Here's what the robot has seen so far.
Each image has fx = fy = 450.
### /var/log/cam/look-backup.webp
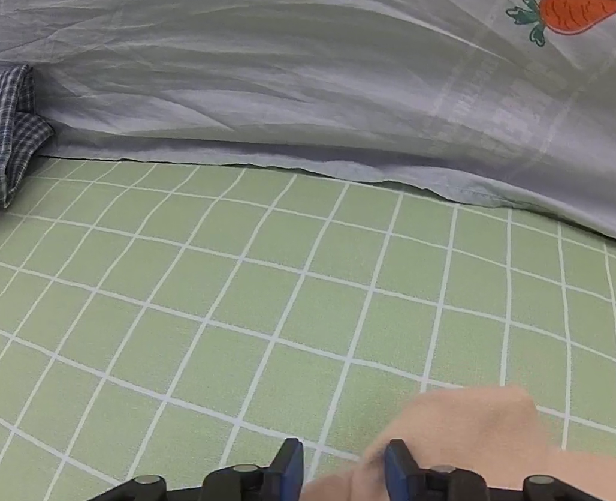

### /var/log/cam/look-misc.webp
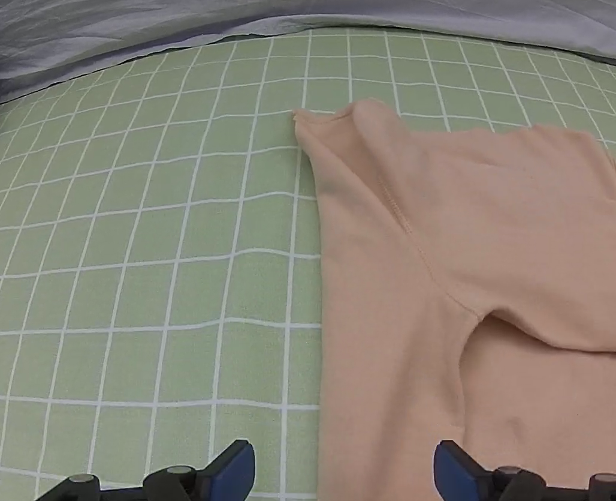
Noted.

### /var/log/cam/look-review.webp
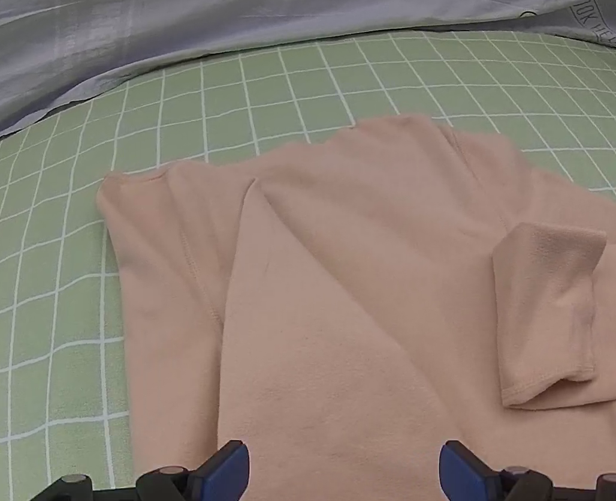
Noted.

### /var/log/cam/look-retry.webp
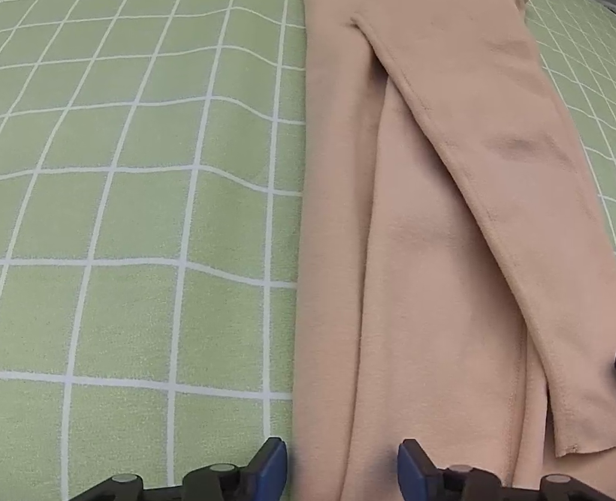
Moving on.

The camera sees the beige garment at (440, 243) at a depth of 7.6 inches.
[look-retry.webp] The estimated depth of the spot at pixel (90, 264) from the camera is 6.4 inches.
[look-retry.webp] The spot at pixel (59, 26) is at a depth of 9.4 inches.
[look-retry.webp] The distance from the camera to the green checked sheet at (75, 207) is 6.8 inches.
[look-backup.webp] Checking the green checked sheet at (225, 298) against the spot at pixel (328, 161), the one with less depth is the green checked sheet at (225, 298).
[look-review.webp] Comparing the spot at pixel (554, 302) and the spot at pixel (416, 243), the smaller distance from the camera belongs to the spot at pixel (554, 302).
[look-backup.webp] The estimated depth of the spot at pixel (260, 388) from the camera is 7.8 inches.
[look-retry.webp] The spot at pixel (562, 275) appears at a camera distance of 7.7 inches.
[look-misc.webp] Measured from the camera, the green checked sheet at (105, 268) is 11.1 inches away.
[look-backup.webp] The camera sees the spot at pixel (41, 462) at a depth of 6.7 inches.
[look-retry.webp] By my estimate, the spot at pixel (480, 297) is 7.4 inches from the camera.
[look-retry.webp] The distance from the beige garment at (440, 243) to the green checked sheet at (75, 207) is 6.3 inches.
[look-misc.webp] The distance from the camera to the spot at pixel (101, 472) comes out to 8.1 inches.
